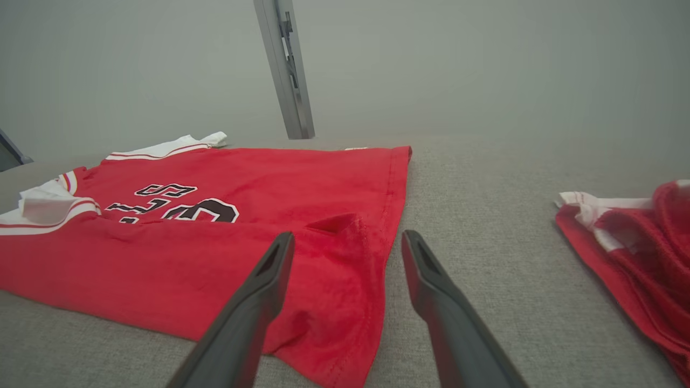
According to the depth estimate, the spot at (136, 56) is 61.8 centimetres from the camera.
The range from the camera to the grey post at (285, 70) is 60.6 centimetres.
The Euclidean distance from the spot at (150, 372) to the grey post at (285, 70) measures 62.2 centimetres.
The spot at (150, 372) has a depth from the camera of 14.3 centimetres.
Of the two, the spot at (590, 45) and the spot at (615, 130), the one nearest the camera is the spot at (590, 45).
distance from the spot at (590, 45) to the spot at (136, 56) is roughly 97.5 centimetres
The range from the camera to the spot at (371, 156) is 28.9 centimetres.
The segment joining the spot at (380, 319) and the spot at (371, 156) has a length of 19.0 centimetres.
